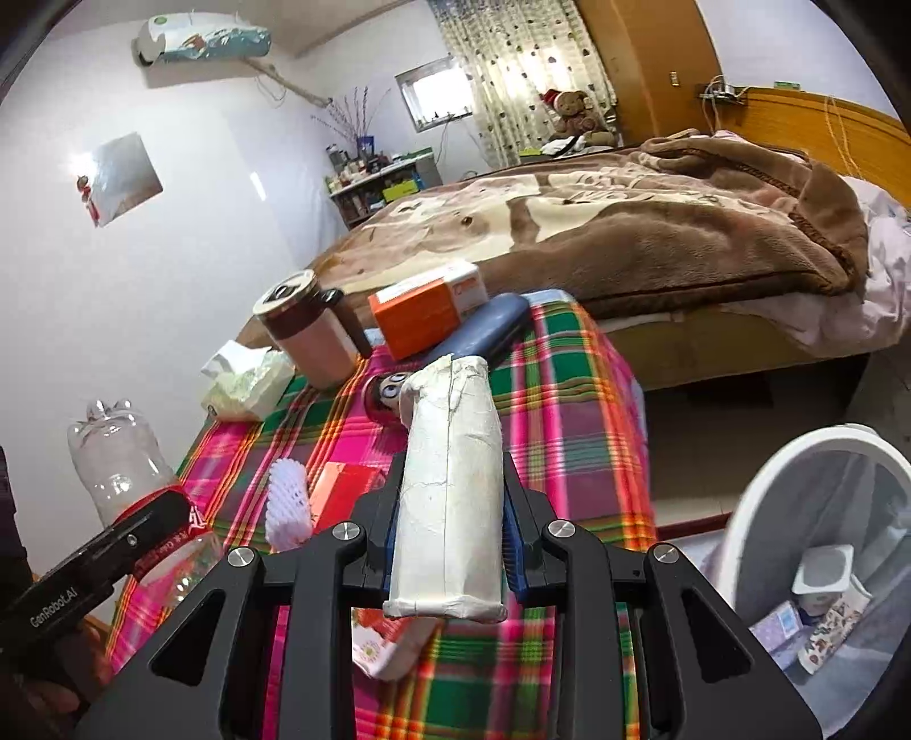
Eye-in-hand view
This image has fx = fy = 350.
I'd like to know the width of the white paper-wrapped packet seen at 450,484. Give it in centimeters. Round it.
3 cm
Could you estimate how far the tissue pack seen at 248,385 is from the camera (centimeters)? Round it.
41 cm
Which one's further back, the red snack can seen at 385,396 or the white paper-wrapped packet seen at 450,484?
the red snack can
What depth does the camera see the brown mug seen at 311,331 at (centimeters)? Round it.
37 cm
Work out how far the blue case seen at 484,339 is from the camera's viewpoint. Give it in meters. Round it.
0.35 m
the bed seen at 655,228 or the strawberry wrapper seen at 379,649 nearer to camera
the strawberry wrapper
